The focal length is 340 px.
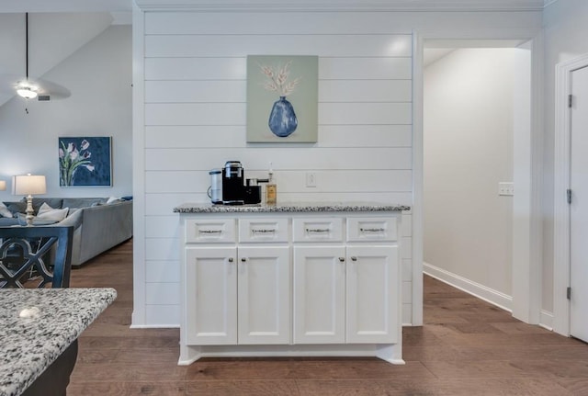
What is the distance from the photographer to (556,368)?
6.55 ft

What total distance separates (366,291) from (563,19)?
2401mm

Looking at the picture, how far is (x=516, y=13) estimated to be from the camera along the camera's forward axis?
2.59m

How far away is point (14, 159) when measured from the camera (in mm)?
7113

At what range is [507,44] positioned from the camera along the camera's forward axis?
2.65m

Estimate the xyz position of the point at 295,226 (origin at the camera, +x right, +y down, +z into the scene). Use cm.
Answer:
(1, 17, 206)

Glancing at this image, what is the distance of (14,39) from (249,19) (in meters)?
5.37

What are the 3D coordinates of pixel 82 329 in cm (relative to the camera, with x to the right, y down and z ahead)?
(-40, 25, 65)

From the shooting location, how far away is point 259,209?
2025 millimetres

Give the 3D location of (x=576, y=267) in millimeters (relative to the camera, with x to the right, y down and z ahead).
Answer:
(1947, 481, 2344)

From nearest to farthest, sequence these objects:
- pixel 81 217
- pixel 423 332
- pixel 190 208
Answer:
pixel 190 208 < pixel 423 332 < pixel 81 217

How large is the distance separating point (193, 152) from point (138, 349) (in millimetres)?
1403

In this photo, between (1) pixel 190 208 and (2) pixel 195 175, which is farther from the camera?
(2) pixel 195 175

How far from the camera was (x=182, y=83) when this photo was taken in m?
2.56

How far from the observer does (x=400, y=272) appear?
2.05 m

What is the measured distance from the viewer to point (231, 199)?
226cm

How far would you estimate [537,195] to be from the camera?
101 inches

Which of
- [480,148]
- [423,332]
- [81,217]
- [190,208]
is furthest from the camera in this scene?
[81,217]

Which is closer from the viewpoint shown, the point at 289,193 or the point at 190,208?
the point at 190,208

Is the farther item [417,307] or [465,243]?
[465,243]

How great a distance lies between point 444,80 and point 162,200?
3.17 metres

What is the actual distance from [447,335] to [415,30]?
227 centimetres

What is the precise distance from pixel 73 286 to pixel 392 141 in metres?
3.57
